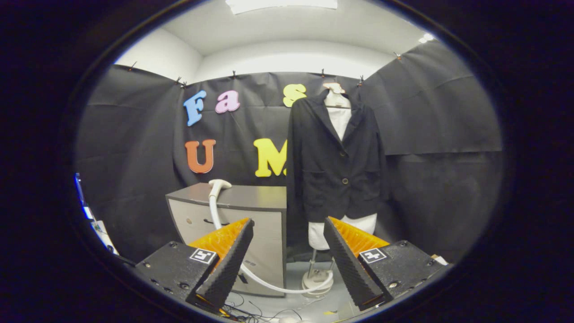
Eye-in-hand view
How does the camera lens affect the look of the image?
Fisheye distortion with dark edges
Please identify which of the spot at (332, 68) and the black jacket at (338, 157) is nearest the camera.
The black jacket at (338, 157)
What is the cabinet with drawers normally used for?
Storing things
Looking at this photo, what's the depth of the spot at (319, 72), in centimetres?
106.6 centimeters
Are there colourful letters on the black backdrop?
Yes, there are several colourful letters on the backdrop.
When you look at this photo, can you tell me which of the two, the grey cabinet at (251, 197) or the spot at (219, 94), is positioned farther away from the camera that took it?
The spot at (219, 94)
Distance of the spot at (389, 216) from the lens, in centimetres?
80.2 centimeters
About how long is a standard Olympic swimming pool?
A standard Olympic swimming pool is 50 metres long.
